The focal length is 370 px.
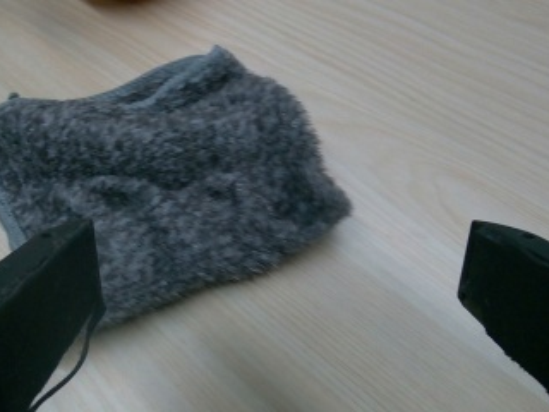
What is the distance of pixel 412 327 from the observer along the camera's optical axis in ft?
0.555

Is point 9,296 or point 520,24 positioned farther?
point 520,24

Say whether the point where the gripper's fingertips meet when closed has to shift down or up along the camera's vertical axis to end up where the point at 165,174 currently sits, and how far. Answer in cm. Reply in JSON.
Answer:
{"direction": "up", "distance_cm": 2.2}

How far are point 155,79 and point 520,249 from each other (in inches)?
7.67

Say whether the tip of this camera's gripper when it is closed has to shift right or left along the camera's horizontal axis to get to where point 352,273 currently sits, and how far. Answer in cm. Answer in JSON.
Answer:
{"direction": "right", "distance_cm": 3.6}

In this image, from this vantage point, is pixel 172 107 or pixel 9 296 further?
pixel 172 107

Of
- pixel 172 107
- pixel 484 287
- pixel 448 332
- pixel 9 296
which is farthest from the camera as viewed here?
pixel 172 107

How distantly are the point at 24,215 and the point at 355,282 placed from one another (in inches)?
6.55

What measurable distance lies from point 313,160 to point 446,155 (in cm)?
8.3

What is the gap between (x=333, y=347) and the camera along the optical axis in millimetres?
163

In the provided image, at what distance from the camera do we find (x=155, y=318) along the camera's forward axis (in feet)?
0.536

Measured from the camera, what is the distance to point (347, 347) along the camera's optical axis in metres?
0.163

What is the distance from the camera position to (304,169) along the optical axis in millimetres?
181

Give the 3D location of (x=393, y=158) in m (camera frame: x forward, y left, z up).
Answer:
(0.212, -0.065, 0.026)

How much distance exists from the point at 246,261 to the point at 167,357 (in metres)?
0.054

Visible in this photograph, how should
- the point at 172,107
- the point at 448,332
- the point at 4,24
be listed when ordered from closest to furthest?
the point at 448,332 < the point at 172,107 < the point at 4,24

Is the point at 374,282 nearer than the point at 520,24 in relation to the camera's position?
Yes

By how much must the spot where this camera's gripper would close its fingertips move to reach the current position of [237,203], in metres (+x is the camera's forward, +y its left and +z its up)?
(0.066, 0.018, 0.008)

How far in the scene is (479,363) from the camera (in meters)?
0.164

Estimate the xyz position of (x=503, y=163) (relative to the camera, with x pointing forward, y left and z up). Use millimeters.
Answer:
(214, -125, 23)

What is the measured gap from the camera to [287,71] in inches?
9.46

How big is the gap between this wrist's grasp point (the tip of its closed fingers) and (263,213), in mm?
66

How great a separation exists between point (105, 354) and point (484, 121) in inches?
9.37

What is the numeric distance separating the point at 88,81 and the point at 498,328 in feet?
0.805

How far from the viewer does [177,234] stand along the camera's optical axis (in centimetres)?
17.1

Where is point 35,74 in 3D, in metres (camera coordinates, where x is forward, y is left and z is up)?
(0.230, 0.156, 0.086)

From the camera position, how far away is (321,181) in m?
0.181
